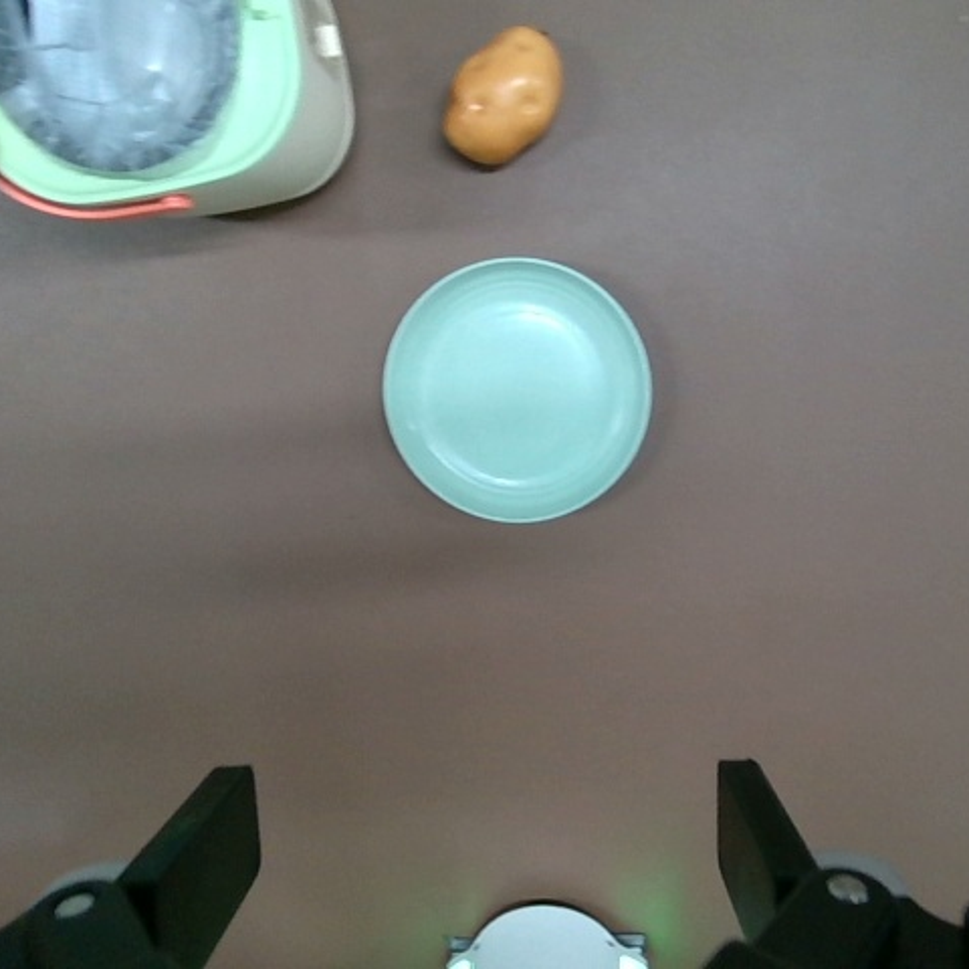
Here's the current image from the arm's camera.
Measure the straight-line distance from the plate at (519,374) to the brown potato at (505,91).
0.194 m

i wonder if the brown potato at (505,91) is wider than 0.2 m
No

Give me the width of the plate at (519,374), please.
0.201 m

Which object lies further away from the lens, the plate at (519,374) or the brown potato at (505,91)?
The plate

